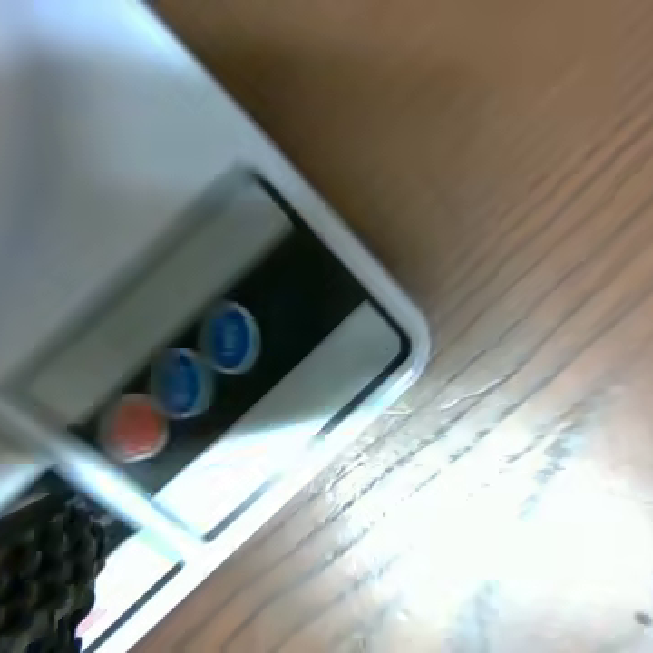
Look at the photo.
* **the scale @ (19, 182) side relative to gripper (left/right):** left
* **TCP to the scale @ (19, 182) along tool axis (inches):** 1.6
* **Up or down in image to aim the fingers at the scale @ (19, 182):** up
